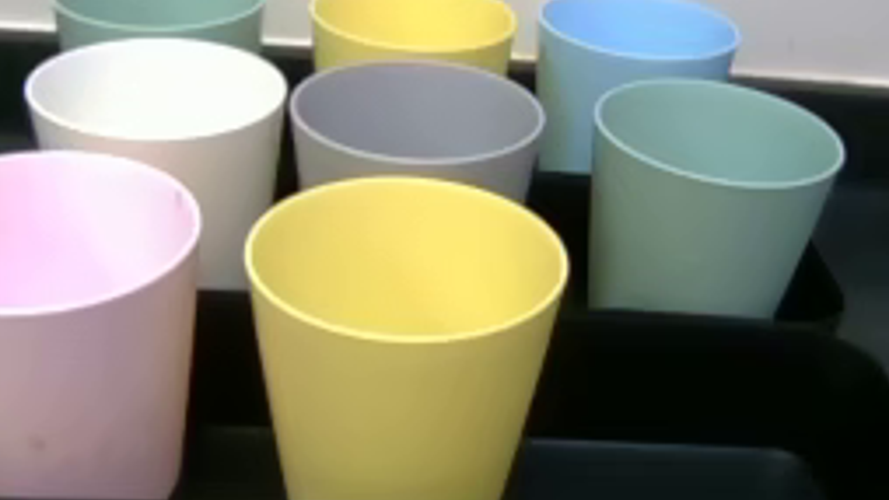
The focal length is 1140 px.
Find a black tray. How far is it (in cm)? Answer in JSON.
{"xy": [729, 494], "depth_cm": 33.1}
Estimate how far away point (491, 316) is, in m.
0.293
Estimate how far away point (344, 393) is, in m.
0.249
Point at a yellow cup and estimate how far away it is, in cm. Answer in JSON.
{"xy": [411, 270], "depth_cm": 29.6}
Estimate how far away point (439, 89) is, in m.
0.367
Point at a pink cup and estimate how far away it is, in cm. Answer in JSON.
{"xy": [29, 250], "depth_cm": 28.6}
